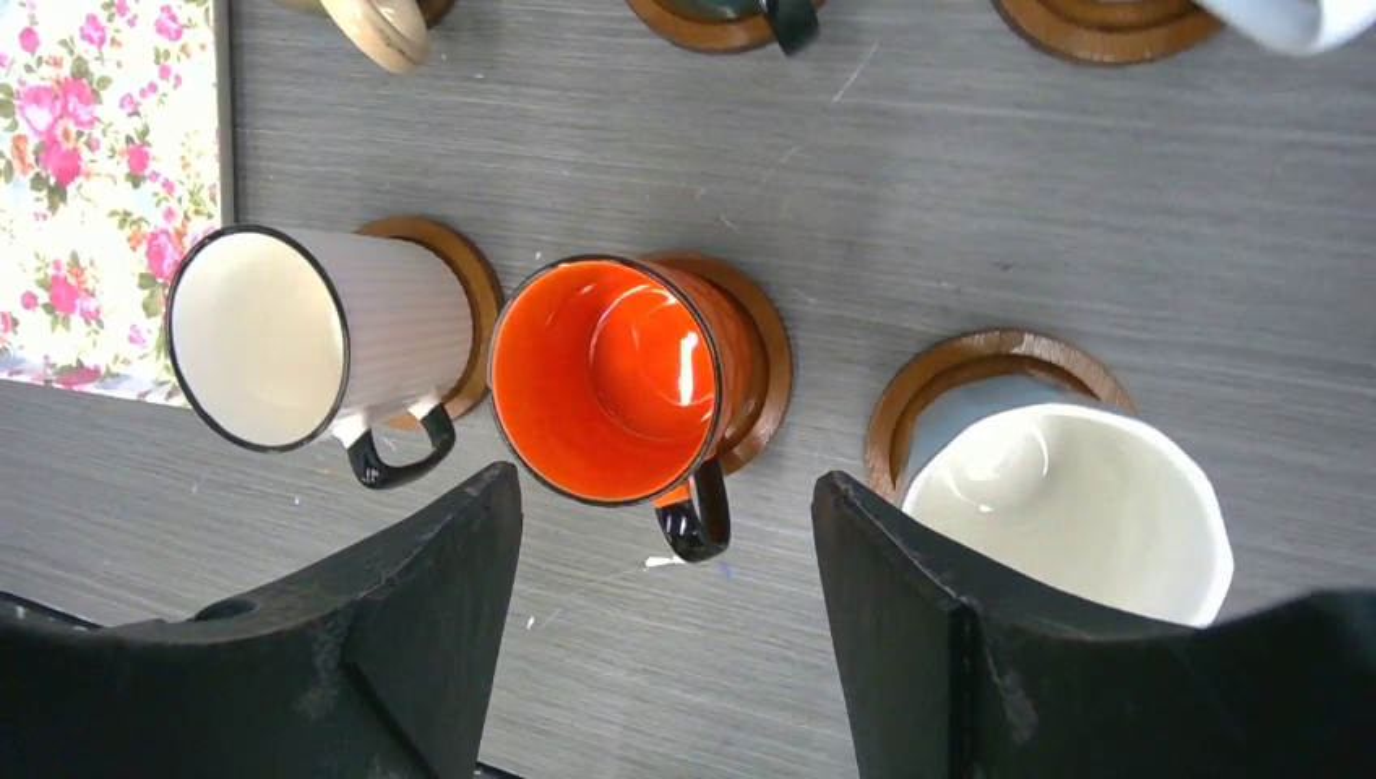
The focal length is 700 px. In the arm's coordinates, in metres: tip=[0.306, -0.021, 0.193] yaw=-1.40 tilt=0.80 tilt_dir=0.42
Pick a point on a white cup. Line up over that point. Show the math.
White cup: pixel (317, 317)
Spot straight below the gripper: (765, 399)
Error right in the picture: about -0.168 m
Error up in the picture: about 0.037 m
Picture right, in the arm's axes = (cos(yaw), sin(yaw)) = (cos(-1.40), sin(-1.40)) = (0.170, -0.985)
Picture up, in the arm's axes = (-sin(yaw), cos(yaw)) = (0.985, 0.170)
Move = error right * picture right + error up * picture up = -0.168 * (0.170, -0.985) + 0.037 * (0.985, 0.170) = (0.008, 0.172) m
Goal = tip + move = (0.306, -0.021) + (0.008, 0.172) = (0.314, 0.151) m
Distance to move = sqrt(0.008^2 + 0.172^2) = 0.172 m
Lined up before the move (within 0.02 m)? 0.172 >= 0.02, so no
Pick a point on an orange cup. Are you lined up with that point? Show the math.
Orange cup: pixel (619, 365)
Spot straight below the gripper: (765, 399)
Error right in the picture: about -0.068 m
Error up in the picture: about 0.015 m
Picture right, in the arm's axes = (cos(yaw), sin(yaw)) = (cos(-1.40), sin(-1.40)) = (0.170, -0.985)
Picture up, in the arm's axes = (-sin(yaw), cos(yaw)) = (0.985, 0.170)
Move = error right * picture right + error up * picture up = -0.068 * (0.170, -0.985) + 0.015 * (0.985, 0.170) = (0.003, 0.070) m
Goal = tip + move = (0.306, -0.021) + (0.003, 0.070) = (0.309, 0.049) m
Distance to move = sqrt(0.003^2 + 0.070^2) = 0.070 m
Lined up (within 0.02 m)? 0.070 >= 0.02, so no
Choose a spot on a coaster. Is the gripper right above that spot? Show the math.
Coaster: pixel (995, 352)
Spot straight below the gripper: (765, 399)
Error right in the picture: about 0.094 m
Error up in the picture: about 0.022 m
Picture right, in the arm's axes = (cos(yaw), sin(yaw)) = (cos(-1.40), sin(-1.40)) = (0.170, -0.985)
Picture up, in the arm's axes = (-sin(yaw), cos(yaw)) = (0.985, 0.170)
Move = error right * picture right + error up * picture up = 0.094 * (0.170, -0.985) + 0.022 * (0.985, 0.170) = (0.038, -0.089) m
Goal = tip + move = (0.306, -0.021) + (0.038, -0.089) = (0.344, -0.110) m
Distance to move = sqrt(0.038^2 + (-0.089)^2) = 0.097 m
Lined up (within 0.02 m)? 0.097 >= 0.02, so no
